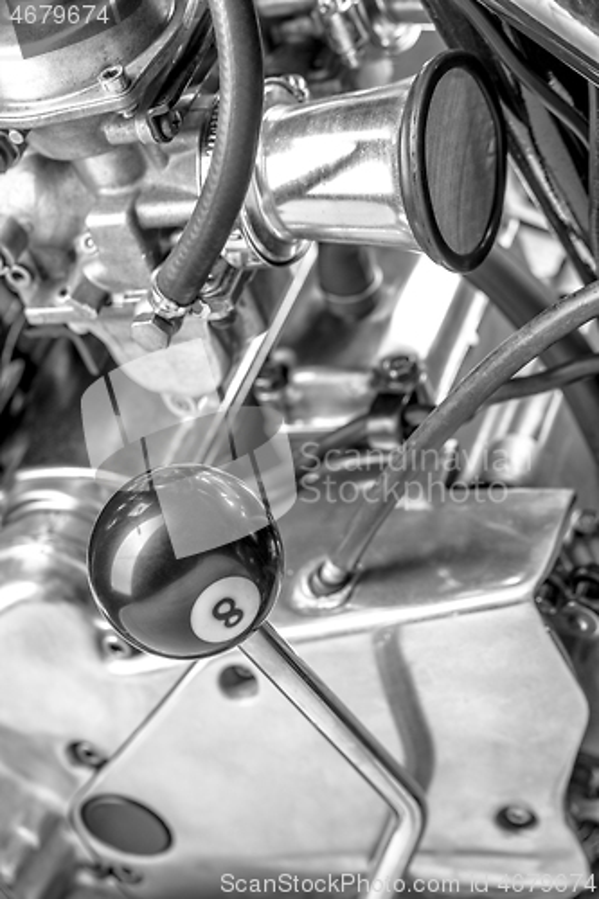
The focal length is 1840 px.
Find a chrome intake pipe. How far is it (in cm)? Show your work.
Location: (382, 166)
Edge pixels: (252, 187), (504, 148)
Size in the image = √((504 - 252)² + (187 - 148)²) = 255 px
Real size ≈ 7.8 cm
Depth = focal length × real size / size in the image = 1840 × 7.8 / 255 = 56.3 cm
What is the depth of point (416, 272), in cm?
78.0
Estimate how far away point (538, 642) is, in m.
0.610
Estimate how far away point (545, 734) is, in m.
0.631
